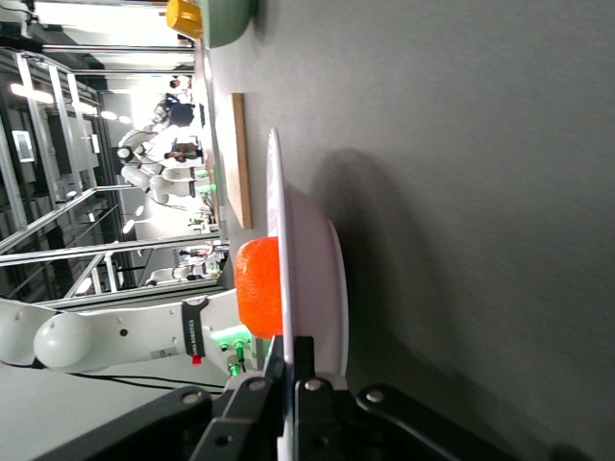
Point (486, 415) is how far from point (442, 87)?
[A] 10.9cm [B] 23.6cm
A
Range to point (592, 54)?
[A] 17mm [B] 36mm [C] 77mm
C
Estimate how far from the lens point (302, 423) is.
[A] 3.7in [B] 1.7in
A
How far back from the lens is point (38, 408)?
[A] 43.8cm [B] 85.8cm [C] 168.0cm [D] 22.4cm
B
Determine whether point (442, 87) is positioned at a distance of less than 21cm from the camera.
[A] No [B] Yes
B
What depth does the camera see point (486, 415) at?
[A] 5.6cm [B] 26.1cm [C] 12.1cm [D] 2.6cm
C
